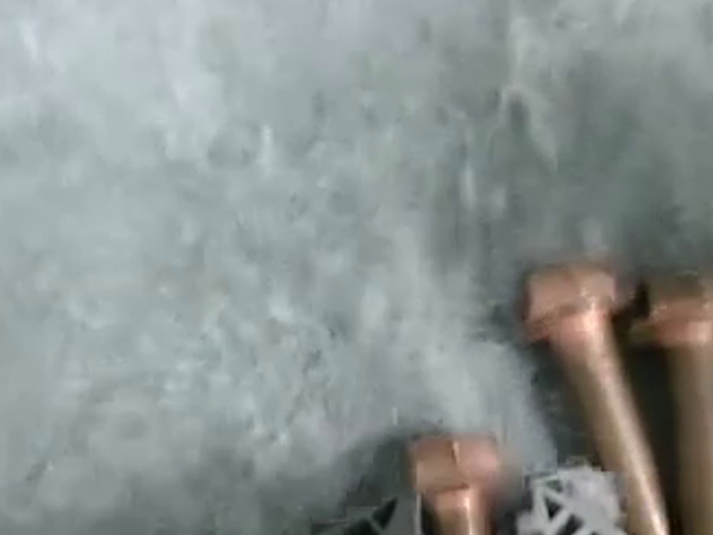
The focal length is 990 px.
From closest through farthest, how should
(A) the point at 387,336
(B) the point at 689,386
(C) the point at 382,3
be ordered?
(B) the point at 689,386
(A) the point at 387,336
(C) the point at 382,3

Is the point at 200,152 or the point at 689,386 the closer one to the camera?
the point at 689,386

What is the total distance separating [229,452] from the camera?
0.16m

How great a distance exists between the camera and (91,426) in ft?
0.54

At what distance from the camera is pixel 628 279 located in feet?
0.51

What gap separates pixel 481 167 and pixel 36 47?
8.5 cm

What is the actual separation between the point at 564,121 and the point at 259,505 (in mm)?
81

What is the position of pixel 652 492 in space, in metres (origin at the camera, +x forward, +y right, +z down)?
(0.138, 0.043, 0.032)

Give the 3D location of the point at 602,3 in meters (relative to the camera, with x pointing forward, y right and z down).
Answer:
(0.173, 0.042, -0.045)

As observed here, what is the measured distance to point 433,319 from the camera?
0.525 ft

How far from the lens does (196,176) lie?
0.578 feet

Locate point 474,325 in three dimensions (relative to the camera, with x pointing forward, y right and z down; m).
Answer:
(0.159, 0.019, 0.009)

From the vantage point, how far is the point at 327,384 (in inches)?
6.29

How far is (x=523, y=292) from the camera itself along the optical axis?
0.520 feet

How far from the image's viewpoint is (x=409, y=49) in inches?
6.96

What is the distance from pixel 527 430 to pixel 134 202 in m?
0.08

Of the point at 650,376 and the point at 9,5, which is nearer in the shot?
the point at 650,376

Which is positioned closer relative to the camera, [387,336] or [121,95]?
[387,336]

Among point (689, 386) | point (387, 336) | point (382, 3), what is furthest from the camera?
point (382, 3)

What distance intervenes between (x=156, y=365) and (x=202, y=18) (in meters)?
0.06

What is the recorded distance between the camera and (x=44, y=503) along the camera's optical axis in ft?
0.53

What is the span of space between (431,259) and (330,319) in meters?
0.02

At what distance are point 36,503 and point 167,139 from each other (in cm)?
6.5
